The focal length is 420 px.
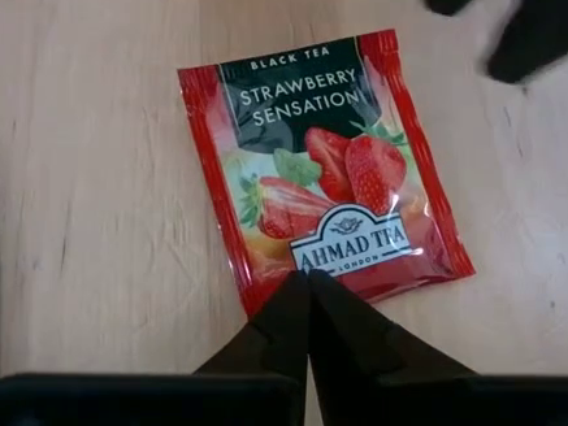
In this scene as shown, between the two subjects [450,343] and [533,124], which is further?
[533,124]

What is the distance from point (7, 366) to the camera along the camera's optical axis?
0.08m

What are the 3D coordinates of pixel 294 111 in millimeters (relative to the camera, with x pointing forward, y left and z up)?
(102, -2, 25)

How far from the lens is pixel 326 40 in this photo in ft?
0.36

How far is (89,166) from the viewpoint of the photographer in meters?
0.09

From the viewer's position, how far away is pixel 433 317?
94 mm

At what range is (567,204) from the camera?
0.11 m

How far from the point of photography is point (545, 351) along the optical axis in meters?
0.10

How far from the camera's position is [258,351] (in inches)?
2.55

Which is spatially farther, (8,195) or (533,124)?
(533,124)

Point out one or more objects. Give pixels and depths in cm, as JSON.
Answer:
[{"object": "glossy red strawberry tea packet", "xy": [324, 164], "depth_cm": 9.9}]

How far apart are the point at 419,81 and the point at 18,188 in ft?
0.32

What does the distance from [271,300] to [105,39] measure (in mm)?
71

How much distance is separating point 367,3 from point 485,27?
3.5 cm

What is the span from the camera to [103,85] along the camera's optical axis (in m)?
0.09

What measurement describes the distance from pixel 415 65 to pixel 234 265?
0.228 feet

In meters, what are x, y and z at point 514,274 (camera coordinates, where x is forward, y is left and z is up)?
(0.099, -0.054, -0.014)
